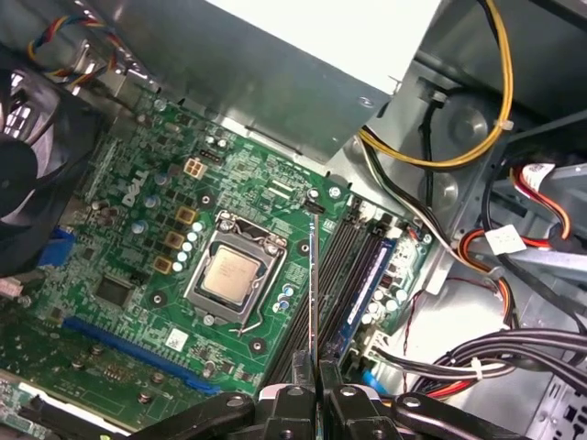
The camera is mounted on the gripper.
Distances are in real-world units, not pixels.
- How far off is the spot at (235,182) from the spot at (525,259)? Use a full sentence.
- The spot at (525,259) and the spot at (235,182) are 6.9 in apart.
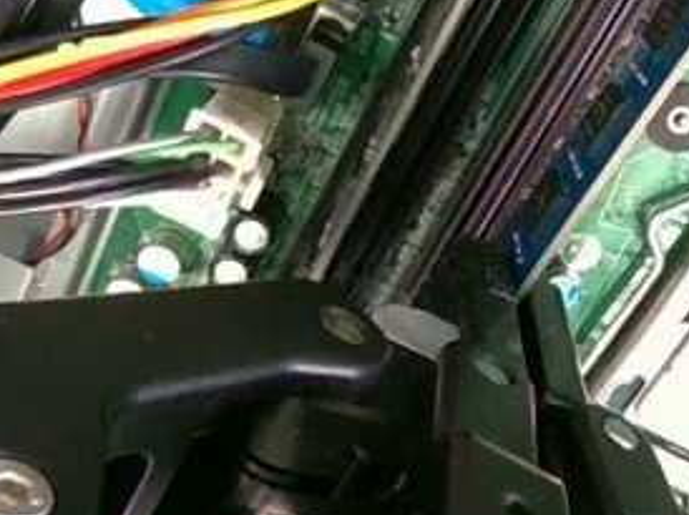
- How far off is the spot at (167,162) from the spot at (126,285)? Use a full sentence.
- The spot at (126,285) and the spot at (167,162) are 1.7 in apart.
